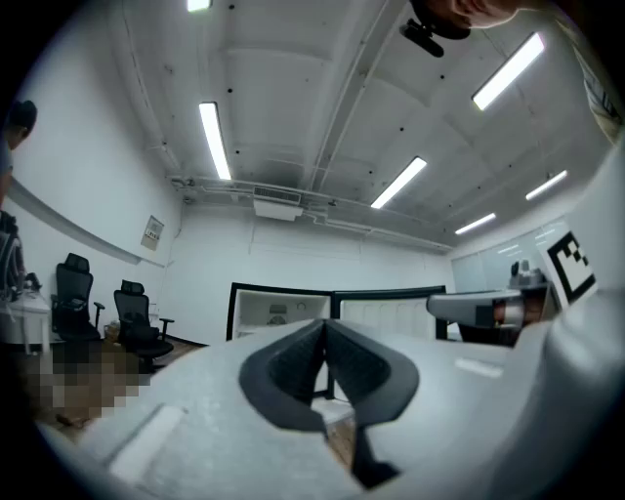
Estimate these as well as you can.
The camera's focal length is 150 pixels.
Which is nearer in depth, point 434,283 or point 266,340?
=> It's point 266,340.
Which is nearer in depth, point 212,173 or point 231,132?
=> It's point 231,132.
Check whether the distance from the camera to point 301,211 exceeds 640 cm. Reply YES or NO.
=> NO
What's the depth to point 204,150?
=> About 190 cm.
